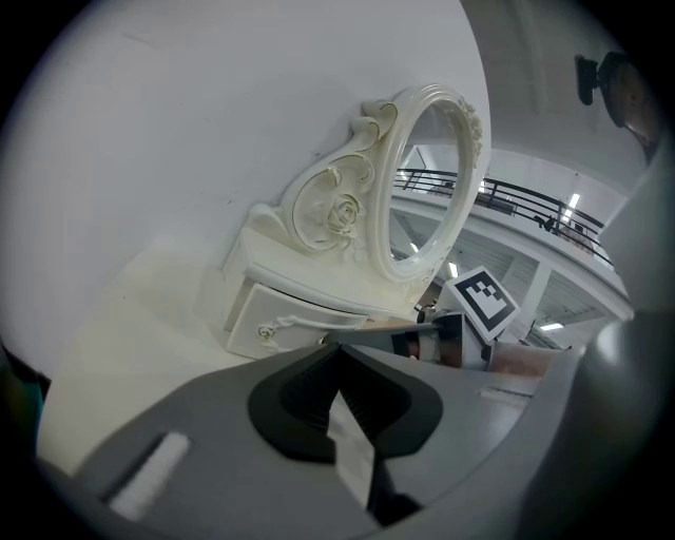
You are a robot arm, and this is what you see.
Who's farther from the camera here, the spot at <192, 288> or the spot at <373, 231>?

spot at <373, 231>

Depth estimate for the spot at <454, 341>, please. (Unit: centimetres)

10.8

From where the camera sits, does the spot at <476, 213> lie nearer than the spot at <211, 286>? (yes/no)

No.

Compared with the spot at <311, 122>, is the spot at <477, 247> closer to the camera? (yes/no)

No.

